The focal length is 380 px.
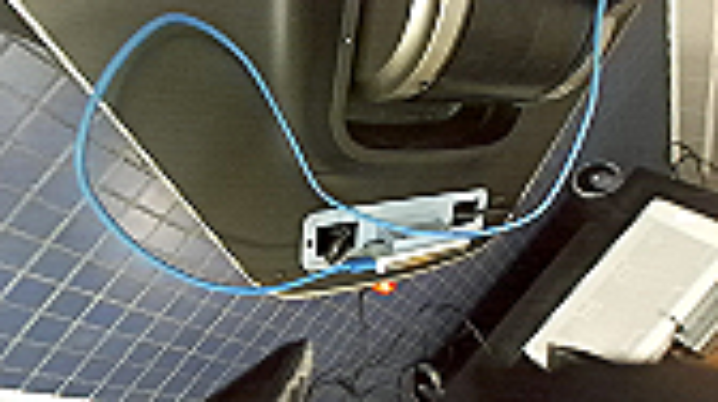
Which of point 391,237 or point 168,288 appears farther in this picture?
point 168,288

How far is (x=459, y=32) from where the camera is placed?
206mm

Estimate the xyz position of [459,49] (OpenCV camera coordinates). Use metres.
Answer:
(0.059, -0.091, 0.213)

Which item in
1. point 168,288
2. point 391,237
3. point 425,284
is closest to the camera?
point 391,237

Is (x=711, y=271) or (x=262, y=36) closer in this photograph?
(x=262, y=36)

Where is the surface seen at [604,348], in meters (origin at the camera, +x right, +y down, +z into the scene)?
(0.584, 0.319, 0.883)

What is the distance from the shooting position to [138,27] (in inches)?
8.14

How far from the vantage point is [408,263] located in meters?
0.34

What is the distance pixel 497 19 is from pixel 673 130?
1.63 meters

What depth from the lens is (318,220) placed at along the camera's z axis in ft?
1.00

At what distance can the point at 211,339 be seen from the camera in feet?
2.35

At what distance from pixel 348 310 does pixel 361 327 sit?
8.3 cm

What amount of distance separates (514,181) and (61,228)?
57.4cm

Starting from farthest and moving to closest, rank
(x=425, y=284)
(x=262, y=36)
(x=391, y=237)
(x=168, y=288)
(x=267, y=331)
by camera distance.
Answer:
(x=425, y=284), (x=267, y=331), (x=168, y=288), (x=391, y=237), (x=262, y=36)

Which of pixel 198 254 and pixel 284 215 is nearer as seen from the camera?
pixel 284 215

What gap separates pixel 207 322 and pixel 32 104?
0.43m

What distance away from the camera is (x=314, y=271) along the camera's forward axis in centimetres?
32.0

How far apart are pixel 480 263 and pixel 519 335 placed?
0.711ft

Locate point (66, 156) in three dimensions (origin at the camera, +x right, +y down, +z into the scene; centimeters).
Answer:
(-35.5, -6.8, 47.1)

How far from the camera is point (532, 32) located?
0.23 meters

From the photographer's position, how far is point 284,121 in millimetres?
259

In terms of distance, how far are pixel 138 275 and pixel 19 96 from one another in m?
0.28

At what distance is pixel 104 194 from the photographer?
513 millimetres
